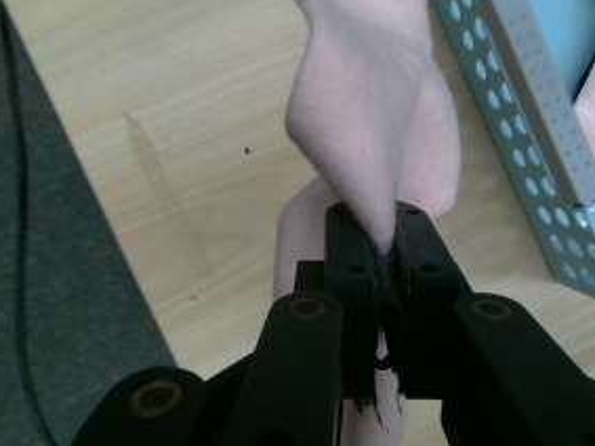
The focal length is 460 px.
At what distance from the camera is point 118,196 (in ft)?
0.77

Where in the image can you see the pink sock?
(375, 142)

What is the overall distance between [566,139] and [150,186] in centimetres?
18.5

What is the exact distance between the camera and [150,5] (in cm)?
22.8

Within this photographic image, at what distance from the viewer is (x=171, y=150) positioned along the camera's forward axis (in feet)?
0.76

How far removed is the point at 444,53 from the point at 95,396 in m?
0.91

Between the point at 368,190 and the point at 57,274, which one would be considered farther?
the point at 57,274

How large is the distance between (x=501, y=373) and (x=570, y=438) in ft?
0.04

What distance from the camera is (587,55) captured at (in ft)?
0.73

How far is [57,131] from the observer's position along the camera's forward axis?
0.85m

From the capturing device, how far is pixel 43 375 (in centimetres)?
89.0

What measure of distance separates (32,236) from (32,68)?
0.989 feet

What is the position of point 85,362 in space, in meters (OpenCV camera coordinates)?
(-0.394, 0.261, 0.887)

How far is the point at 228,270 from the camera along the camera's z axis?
23.5cm

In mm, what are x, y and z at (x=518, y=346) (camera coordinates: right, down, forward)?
(31, 17, 63)

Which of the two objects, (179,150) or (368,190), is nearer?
(368,190)

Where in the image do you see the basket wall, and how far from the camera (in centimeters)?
[537, 129], 15.4 centimeters

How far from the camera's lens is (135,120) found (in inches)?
9.10

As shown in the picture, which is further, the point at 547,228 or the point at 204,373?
the point at 204,373
